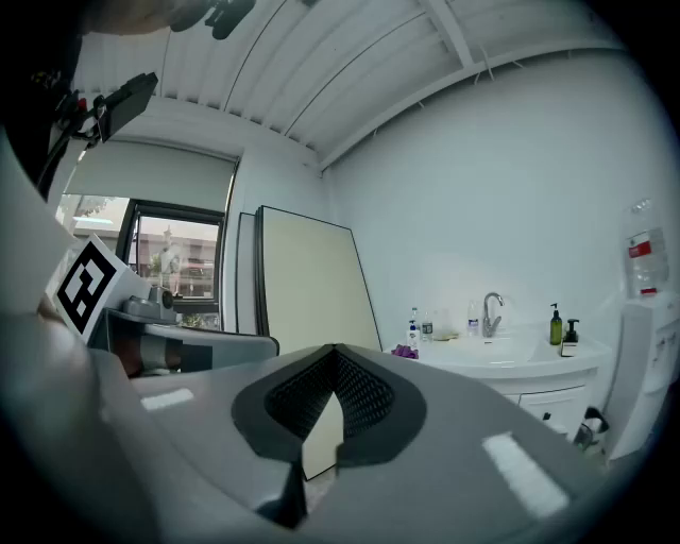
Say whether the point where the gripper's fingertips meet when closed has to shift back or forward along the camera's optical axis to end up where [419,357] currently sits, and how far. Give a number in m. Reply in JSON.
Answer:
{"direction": "forward", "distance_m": 0.597}

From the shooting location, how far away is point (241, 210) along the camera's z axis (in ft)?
4.03

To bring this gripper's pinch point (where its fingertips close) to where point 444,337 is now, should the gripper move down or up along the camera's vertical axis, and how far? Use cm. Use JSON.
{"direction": "down", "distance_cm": 37.9}

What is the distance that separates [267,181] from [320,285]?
1.22m

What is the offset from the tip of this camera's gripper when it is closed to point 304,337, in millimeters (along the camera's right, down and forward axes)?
(-215, 375, 836)

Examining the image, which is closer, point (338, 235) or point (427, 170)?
point (427, 170)

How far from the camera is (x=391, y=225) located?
131.6 centimetres

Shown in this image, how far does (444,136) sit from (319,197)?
56.20 inches

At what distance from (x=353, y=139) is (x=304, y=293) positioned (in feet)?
5.52

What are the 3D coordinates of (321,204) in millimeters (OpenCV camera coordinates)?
(-221, -757, 1810)

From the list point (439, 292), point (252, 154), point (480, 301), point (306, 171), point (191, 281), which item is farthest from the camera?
point (306, 171)

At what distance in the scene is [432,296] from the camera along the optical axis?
104.0 centimetres

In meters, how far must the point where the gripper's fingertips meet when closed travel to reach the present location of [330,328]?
1.03

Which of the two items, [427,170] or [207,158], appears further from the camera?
[207,158]

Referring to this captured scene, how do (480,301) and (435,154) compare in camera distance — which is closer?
(480,301)

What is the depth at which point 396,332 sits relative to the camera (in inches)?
47.72

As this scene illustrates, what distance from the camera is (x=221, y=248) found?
139.1 cm

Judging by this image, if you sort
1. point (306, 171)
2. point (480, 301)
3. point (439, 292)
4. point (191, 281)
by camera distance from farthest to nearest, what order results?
point (306, 171)
point (191, 281)
point (439, 292)
point (480, 301)

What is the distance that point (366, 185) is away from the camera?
5.044 feet

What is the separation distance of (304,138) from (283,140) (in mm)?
280

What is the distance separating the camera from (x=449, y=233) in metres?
0.98

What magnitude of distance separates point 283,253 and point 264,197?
735 millimetres

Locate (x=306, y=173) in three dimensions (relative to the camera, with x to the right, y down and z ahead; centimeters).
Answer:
(-42.2, -119.3, 182.5)

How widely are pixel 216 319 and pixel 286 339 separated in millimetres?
917

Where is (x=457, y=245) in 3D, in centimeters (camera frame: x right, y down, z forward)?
(79.0, -15.3, 93.9)

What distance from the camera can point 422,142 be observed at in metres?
1.10

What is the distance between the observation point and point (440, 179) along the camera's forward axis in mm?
1016
